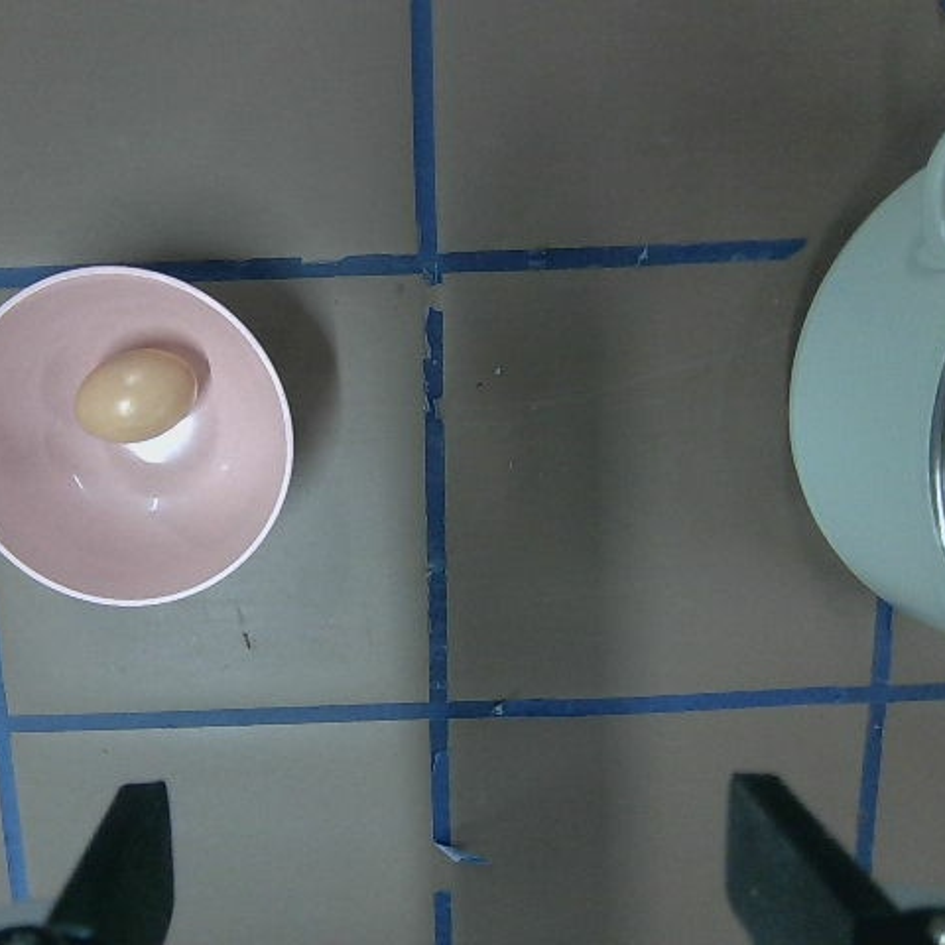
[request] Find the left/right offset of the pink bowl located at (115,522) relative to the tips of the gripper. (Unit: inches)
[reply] left by 5.5
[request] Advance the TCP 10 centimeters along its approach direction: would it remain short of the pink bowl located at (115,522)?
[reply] Yep.
